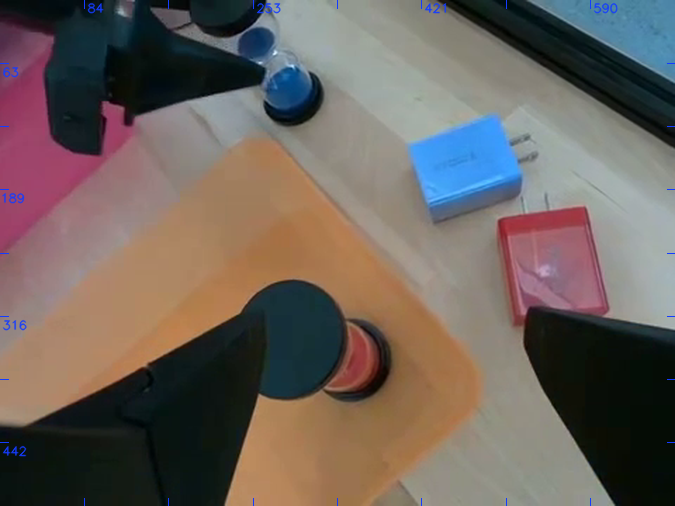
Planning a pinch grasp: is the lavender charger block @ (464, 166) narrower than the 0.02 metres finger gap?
No.
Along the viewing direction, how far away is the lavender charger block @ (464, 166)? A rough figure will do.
0.26 metres.
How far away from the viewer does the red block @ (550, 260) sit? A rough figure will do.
0.23 metres.
